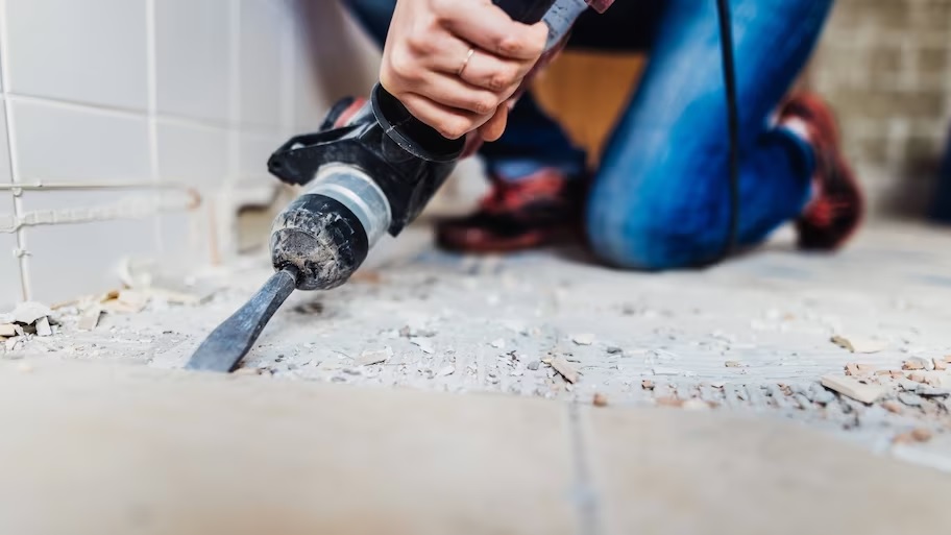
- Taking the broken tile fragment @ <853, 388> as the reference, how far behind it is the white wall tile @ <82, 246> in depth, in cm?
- approx. 10.6cm
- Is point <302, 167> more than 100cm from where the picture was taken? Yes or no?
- no
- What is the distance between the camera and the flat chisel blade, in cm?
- approx. 38.7cm
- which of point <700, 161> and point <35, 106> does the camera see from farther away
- point <700, 161>
